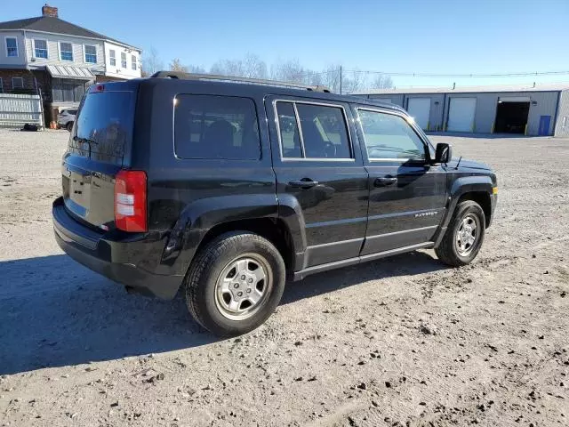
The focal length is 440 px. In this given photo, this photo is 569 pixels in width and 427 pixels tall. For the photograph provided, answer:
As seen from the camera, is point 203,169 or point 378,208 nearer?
point 203,169

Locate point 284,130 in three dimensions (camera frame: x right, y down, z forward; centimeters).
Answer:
(0, -74, 391)

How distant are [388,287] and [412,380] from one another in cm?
181

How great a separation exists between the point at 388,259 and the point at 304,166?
2565 millimetres

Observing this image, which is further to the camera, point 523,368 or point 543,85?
point 543,85

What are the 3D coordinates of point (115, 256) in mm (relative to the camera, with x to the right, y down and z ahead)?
(-1231, 313, 3205)

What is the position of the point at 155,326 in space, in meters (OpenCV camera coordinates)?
(-1.13, 0.99, 3.86)

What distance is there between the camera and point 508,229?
7.65 meters

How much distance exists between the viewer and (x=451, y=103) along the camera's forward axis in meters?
50.8

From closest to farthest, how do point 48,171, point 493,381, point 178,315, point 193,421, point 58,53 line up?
point 193,421 → point 493,381 → point 178,315 → point 48,171 → point 58,53

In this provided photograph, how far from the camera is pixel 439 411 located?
287 cm

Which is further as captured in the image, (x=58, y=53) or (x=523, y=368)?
(x=58, y=53)

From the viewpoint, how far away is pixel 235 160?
3.58 meters

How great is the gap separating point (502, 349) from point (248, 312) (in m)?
2.14

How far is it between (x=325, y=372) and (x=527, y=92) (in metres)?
51.5

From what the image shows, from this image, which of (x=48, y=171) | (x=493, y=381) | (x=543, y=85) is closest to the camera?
(x=493, y=381)

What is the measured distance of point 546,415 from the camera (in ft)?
9.32

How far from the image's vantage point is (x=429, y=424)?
2.73 meters

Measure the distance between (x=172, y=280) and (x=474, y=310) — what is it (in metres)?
2.96

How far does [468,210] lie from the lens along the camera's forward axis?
558 cm

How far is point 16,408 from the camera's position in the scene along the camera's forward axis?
275 centimetres

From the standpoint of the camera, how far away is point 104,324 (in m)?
3.85

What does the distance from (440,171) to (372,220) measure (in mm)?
1232
